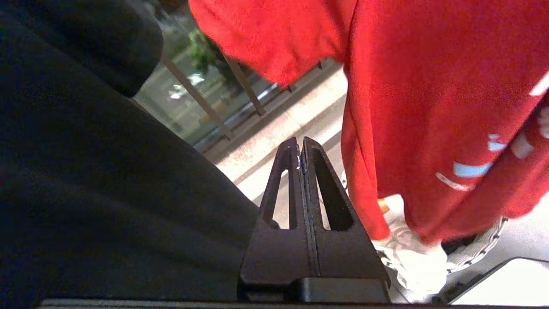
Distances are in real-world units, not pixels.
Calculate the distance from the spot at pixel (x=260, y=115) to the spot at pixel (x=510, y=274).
0.744m

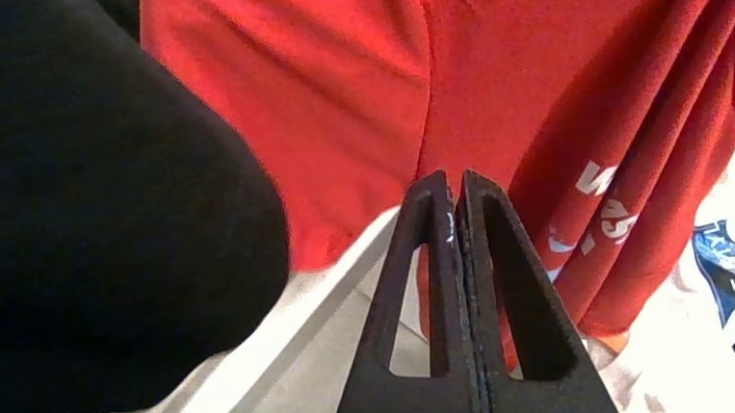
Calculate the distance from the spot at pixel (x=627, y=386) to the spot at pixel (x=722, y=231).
0.201m

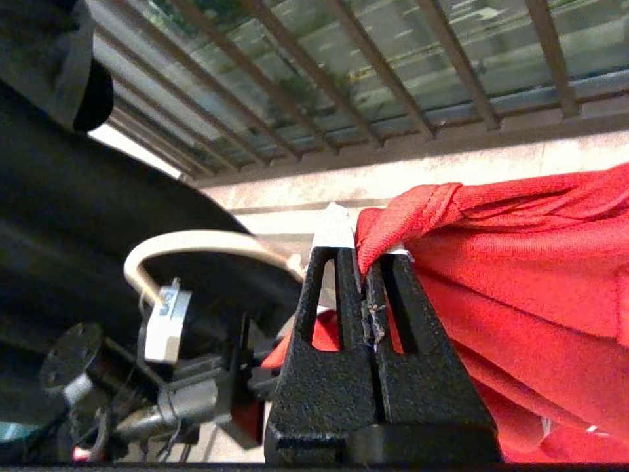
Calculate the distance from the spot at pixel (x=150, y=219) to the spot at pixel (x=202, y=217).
0.064m

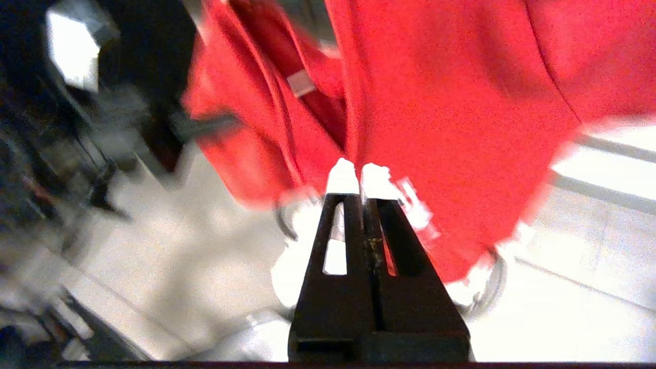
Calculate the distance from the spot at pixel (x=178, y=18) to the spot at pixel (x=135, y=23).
0.057m

